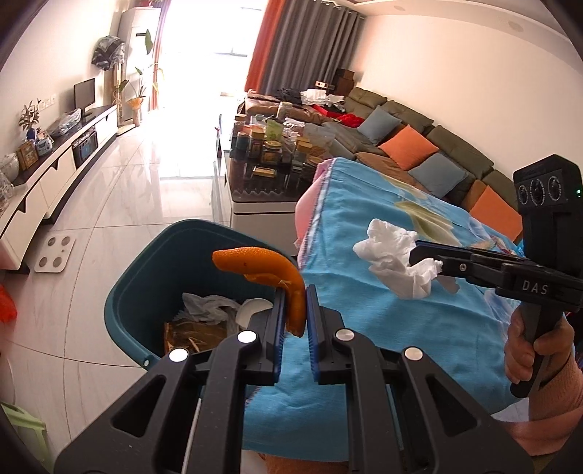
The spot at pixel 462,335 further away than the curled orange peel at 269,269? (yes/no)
Yes

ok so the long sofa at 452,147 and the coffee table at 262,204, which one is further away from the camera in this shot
The long sofa

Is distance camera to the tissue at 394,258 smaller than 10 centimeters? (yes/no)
No

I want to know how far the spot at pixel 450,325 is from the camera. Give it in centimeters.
17.8 centimeters

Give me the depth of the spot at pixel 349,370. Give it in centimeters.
6.2 centimeters

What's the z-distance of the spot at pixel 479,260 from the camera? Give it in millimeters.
126 millimeters

